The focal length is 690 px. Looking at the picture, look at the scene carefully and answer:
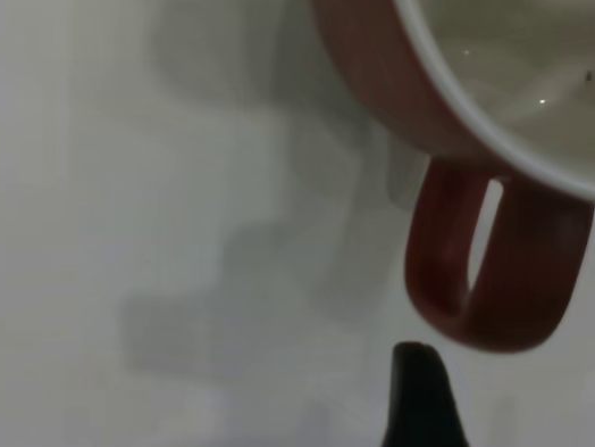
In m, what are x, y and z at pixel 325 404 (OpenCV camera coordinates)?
(0.009, 0.059, 0.225)

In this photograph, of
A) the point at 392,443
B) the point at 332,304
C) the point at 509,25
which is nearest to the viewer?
the point at 392,443

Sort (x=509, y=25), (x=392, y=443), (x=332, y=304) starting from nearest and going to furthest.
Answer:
(x=392, y=443) → (x=509, y=25) → (x=332, y=304)

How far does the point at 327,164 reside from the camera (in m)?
0.205

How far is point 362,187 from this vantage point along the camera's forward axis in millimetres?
207

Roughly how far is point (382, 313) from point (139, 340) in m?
0.077

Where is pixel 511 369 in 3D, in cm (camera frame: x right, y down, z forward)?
(6.8, 4.7, 22.2)

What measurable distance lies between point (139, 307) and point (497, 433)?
12.3 centimetres

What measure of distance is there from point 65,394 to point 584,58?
0.611 feet

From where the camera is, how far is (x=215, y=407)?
0.739 ft

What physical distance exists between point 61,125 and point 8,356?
0.250ft

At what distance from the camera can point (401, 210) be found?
0.685 ft

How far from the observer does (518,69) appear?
0.643ft

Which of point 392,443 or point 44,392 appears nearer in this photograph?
point 392,443

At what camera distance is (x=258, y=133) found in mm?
203

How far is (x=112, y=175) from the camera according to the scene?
20.7 cm

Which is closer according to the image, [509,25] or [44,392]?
[509,25]

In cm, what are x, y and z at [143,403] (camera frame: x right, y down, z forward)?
(-5.0, 5.8, 22.5)

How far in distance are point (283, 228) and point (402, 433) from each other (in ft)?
0.391

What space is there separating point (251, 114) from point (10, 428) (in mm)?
129

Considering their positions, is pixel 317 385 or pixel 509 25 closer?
pixel 509 25

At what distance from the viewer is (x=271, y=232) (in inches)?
8.30

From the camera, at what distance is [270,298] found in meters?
0.216
